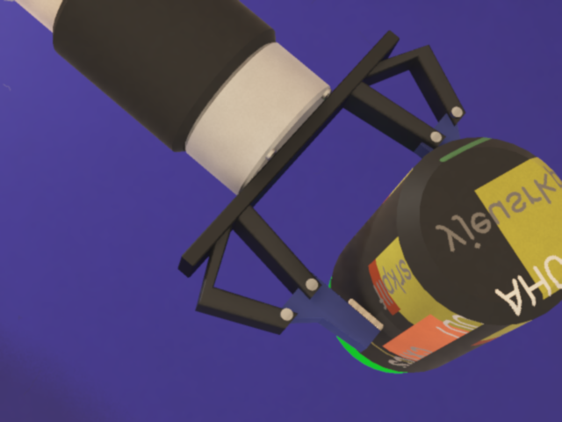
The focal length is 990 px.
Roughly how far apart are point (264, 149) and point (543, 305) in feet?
0.373

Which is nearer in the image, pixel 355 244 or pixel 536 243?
pixel 536 243

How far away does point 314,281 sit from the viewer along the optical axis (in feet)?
1.201

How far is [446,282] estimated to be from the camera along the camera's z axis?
0.319m

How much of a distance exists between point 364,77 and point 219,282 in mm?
372

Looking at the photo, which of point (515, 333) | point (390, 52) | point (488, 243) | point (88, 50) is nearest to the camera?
point (488, 243)

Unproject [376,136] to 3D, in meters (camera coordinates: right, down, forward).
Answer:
(0.073, -0.057, 0.759)

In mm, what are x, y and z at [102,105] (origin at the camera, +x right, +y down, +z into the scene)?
(-138, -82, 763)

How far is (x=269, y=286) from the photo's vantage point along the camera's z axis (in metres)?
0.744

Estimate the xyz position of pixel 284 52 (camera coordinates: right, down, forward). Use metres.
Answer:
(0.002, -0.061, 0.382)

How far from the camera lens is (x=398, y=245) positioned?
0.328 metres

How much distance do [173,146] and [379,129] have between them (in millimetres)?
86

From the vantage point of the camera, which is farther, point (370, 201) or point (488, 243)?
point (370, 201)

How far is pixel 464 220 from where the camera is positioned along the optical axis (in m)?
0.326

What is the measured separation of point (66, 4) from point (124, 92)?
0.039m

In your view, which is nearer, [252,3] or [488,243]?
[488,243]

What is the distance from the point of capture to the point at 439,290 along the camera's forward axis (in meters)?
0.321

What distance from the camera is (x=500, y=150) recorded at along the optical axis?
337mm

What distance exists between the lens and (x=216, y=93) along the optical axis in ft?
1.200

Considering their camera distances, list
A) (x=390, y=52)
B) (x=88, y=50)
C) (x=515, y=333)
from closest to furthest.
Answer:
(x=88, y=50)
(x=390, y=52)
(x=515, y=333)

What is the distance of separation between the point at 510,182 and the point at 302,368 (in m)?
0.426

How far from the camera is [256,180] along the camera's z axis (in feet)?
1.227
